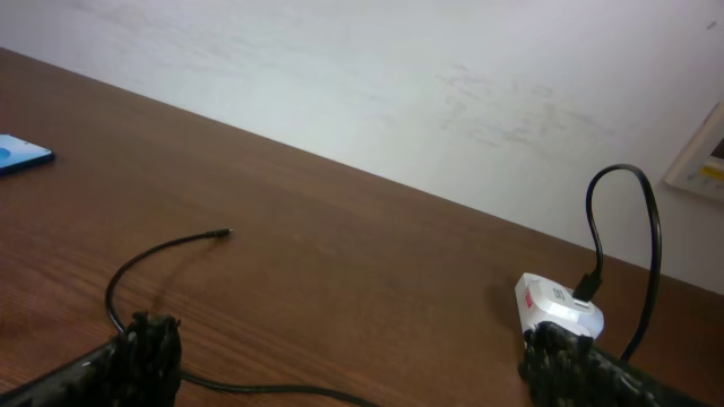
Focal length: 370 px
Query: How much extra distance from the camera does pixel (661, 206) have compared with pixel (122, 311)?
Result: Relative to the camera, pixel (661, 206) is deeper than pixel (122, 311) by 27.6 cm.
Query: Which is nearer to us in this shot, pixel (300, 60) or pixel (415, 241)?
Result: Between pixel (300, 60) and pixel (415, 241), the one that comes first in depth is pixel (415, 241).
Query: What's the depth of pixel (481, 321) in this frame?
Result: The estimated depth of pixel (481, 321) from the camera is 38.0 cm.
